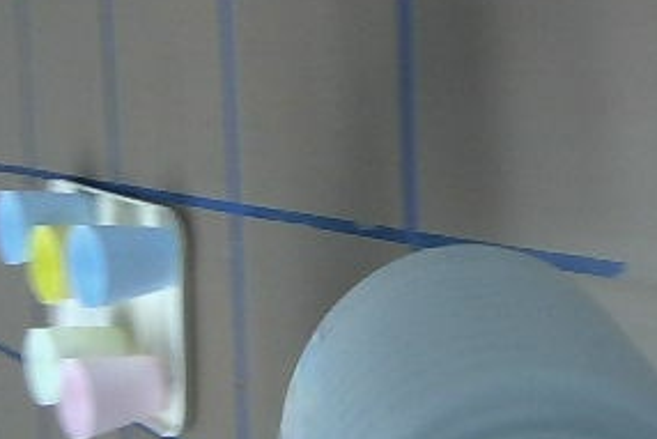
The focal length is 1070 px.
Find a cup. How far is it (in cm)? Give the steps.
Location: (118, 260)
Endpoints: (67, 265), (178, 265)
Apparent size = 178 - 67 = 111 px
True size ~ 9.8 cm
Distance from the camera = focal length * true size / apparent size = 1070 * 9.8 / 111 = 94.5 cm
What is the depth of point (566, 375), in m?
0.123
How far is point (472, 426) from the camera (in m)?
0.117
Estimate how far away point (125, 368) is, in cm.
99.0
